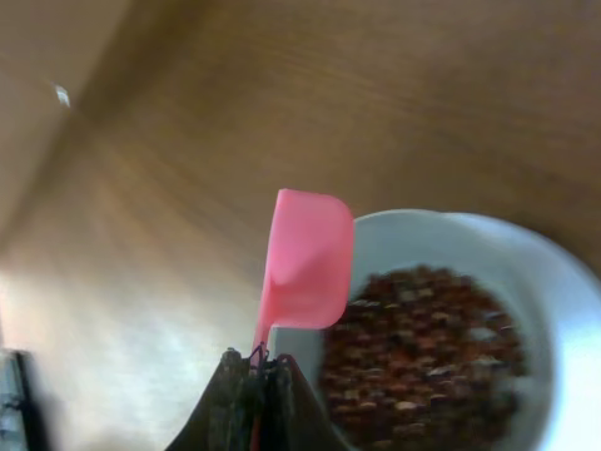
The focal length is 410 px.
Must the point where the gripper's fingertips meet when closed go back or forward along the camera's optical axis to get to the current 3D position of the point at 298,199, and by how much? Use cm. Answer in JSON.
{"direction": "forward", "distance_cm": 3.2}

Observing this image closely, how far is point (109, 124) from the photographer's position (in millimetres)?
639

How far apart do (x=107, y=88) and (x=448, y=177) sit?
0.65m

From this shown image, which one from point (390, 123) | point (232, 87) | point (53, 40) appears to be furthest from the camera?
point (53, 40)

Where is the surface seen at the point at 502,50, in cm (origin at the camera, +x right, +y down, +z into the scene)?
(13.5, -11.7, 28.2)

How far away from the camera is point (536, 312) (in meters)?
0.18

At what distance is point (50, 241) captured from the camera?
632 mm

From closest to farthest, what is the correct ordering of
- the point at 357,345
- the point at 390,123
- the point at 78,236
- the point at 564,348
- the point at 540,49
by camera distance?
the point at 564,348
the point at 357,345
the point at 540,49
the point at 390,123
the point at 78,236

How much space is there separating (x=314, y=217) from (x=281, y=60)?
1.130ft

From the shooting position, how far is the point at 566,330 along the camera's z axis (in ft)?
0.58

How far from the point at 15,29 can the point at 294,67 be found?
0.60 m

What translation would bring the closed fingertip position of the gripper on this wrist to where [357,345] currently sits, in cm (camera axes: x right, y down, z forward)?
(3.7, 2.7, 11.9)

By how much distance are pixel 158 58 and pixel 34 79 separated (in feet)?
1.03

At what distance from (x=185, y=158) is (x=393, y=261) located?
1.060 feet

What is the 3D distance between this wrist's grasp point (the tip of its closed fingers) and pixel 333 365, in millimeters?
127

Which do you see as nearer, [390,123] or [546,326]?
[546,326]

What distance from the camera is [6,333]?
0.62m

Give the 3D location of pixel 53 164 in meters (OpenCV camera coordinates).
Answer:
(-0.476, -0.117, 0.741)

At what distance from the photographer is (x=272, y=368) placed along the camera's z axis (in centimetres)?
8.4

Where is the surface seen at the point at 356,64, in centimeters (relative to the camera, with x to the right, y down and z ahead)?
(4.8, -14.0, 35.7)

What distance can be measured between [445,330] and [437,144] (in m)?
0.14

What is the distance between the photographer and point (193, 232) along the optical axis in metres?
0.41

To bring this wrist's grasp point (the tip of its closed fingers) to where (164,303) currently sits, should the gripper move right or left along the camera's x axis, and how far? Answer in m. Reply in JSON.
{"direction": "left", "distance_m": 0.131}

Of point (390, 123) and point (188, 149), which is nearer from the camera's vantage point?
point (390, 123)

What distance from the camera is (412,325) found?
206 millimetres

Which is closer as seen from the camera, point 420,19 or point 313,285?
point 313,285

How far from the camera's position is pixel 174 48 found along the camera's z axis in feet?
1.92
